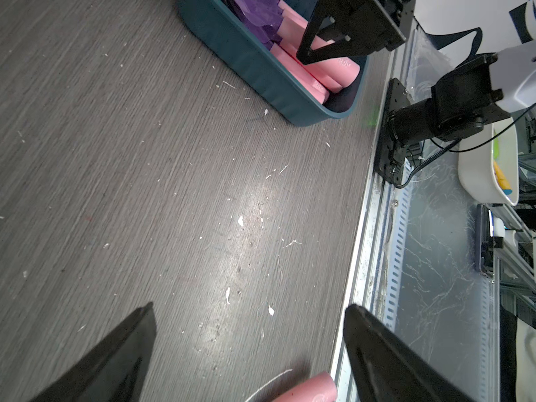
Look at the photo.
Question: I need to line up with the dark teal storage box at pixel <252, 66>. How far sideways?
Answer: right by 0.8 cm

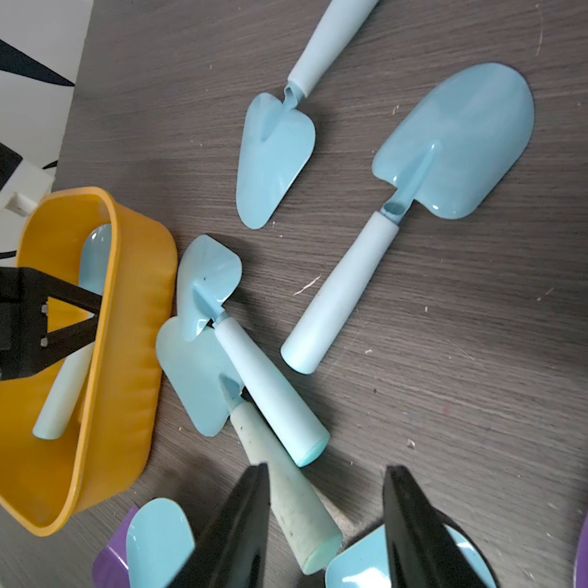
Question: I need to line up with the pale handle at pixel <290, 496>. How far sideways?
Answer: left by 2.4 cm

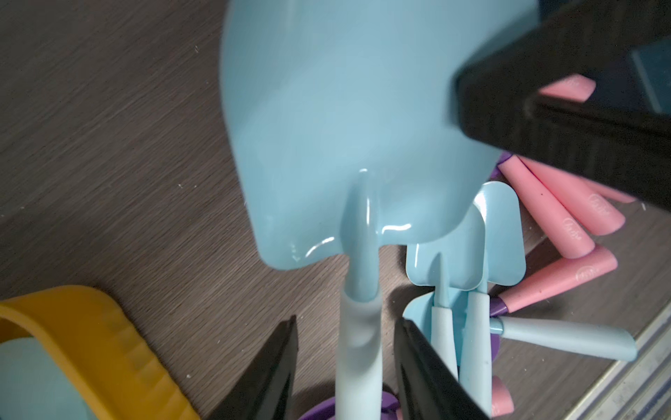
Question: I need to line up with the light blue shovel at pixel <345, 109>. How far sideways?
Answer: right by 0.1 cm

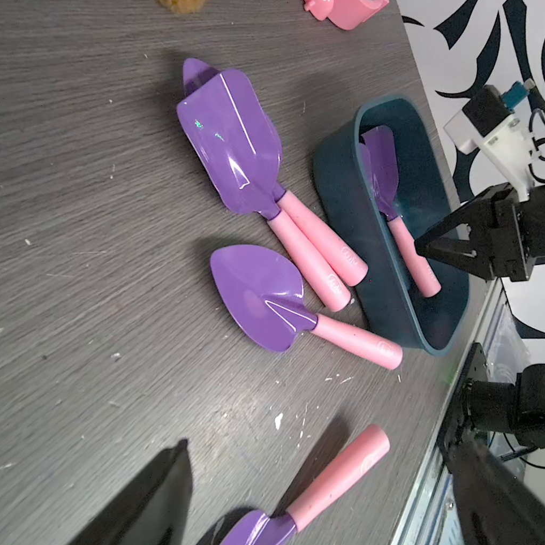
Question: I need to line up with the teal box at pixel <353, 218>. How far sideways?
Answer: right by 3.6 cm

